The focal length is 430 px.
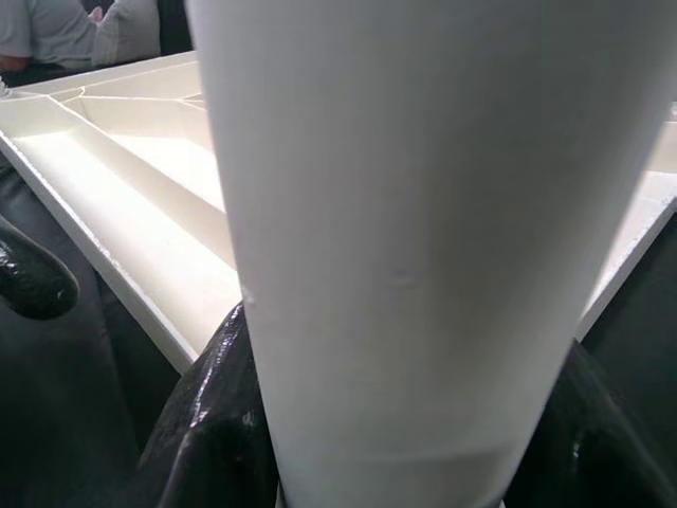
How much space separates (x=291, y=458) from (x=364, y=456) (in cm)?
1.1

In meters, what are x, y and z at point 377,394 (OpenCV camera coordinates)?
(0.005, 0.018, 0.053)

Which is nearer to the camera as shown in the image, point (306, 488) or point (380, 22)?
point (380, 22)

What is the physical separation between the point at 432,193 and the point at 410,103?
0.033 ft

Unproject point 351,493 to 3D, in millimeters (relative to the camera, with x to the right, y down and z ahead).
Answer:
(2, 33, 58)

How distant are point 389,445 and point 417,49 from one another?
0.152ft

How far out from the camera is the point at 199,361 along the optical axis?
66 millimetres

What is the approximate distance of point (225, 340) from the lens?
0.218 feet

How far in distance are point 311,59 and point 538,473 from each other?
0.199ft

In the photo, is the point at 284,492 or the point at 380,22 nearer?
the point at 380,22

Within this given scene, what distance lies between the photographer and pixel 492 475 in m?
0.06

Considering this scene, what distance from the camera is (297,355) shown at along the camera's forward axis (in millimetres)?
53

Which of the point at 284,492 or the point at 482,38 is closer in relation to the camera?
the point at 482,38

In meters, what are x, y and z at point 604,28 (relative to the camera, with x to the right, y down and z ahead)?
(0.026, -0.021, 0.041)

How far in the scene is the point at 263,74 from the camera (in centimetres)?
4.4

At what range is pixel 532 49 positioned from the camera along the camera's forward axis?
0.04m

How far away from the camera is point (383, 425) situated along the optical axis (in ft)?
0.18

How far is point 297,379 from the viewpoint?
2.15 inches

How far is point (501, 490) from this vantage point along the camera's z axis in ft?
0.20
